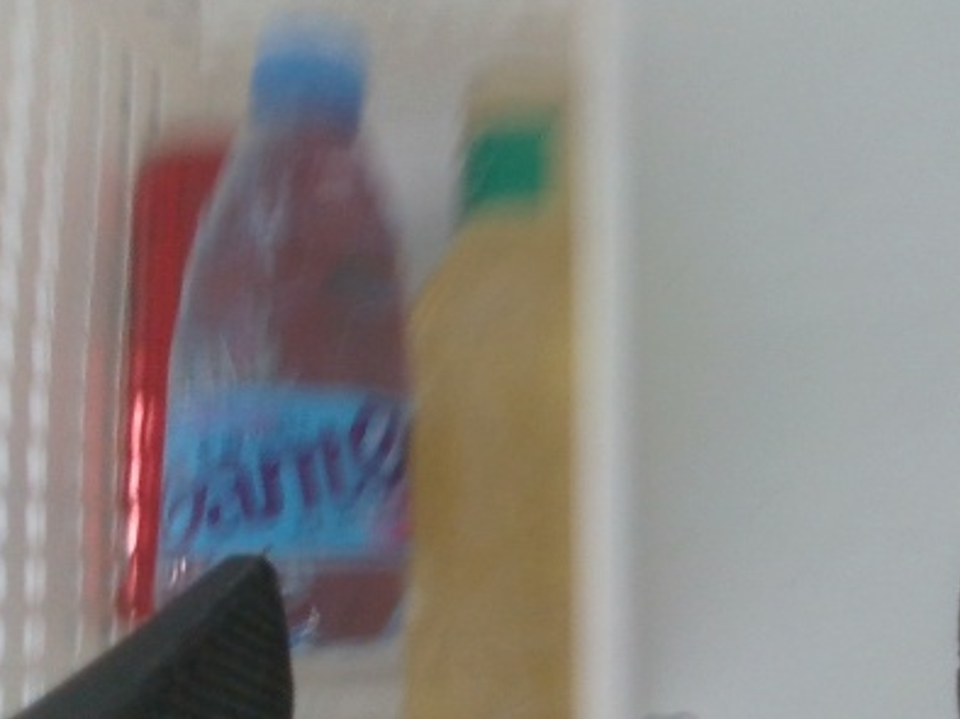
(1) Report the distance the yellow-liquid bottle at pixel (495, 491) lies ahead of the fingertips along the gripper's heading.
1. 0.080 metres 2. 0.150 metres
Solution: 2.
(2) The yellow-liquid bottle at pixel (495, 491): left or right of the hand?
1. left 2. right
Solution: 1.
